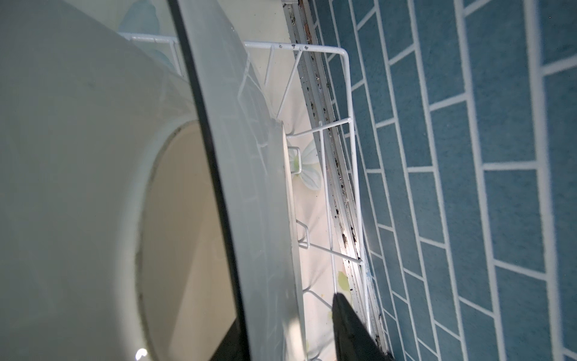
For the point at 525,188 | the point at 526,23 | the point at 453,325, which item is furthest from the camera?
the point at 453,325

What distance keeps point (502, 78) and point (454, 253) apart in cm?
17.5

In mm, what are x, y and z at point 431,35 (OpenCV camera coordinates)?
(136, -142, 202)

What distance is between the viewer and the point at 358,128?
13.08 inches

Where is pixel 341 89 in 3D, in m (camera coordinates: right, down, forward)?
(0.082, -0.158, 0.346)

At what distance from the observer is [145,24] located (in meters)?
0.23

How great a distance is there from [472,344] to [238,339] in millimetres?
333

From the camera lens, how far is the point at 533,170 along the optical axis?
0.531 ft

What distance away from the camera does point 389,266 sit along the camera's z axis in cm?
36.3

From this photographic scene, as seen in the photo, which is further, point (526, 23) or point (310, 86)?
point (310, 86)

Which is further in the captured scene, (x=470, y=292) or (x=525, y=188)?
(x=470, y=292)

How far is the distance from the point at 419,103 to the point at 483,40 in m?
0.07

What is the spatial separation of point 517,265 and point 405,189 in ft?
0.41

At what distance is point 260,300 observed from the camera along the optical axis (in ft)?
0.22

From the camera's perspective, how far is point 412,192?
272 mm

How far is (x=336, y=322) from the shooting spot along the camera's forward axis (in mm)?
76

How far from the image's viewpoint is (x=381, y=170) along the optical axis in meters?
0.31
